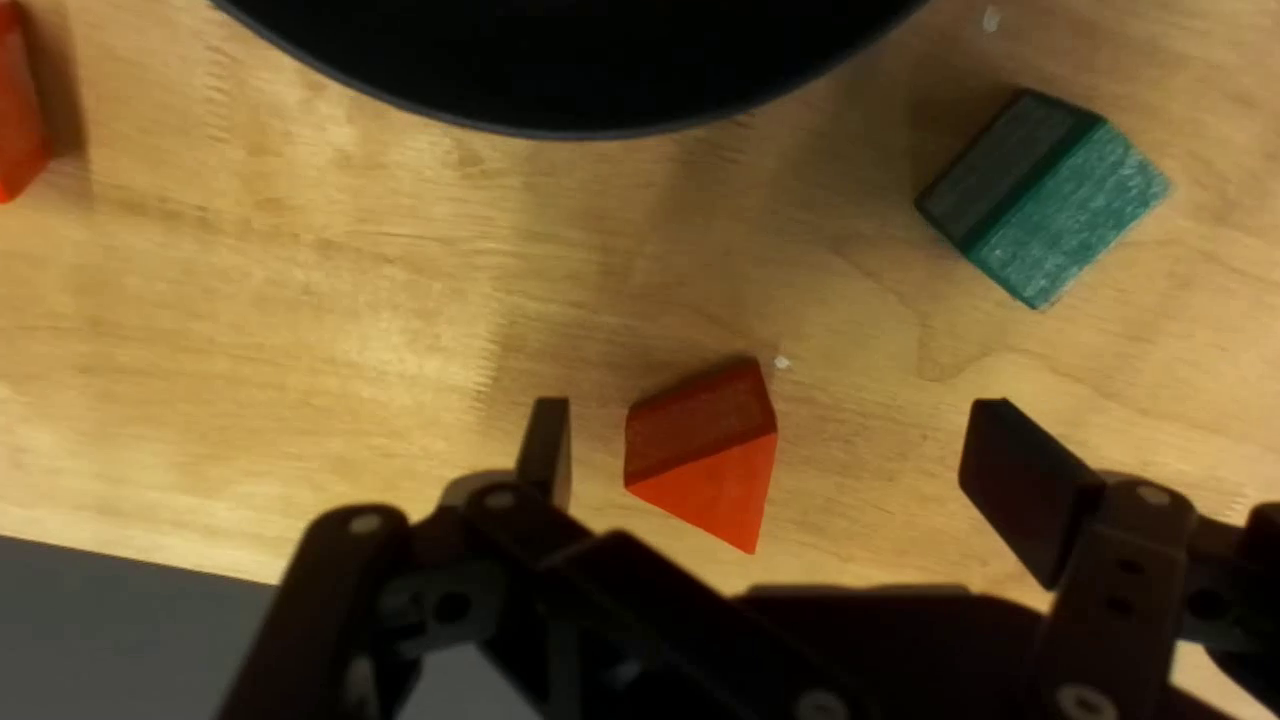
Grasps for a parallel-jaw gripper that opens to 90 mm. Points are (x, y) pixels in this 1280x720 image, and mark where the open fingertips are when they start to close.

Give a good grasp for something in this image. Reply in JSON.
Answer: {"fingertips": [[592, 439], [800, 403]]}

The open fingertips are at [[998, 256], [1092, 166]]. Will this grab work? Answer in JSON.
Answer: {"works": false, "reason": "too_narrow"}

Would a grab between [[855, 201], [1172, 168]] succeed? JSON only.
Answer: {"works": true}

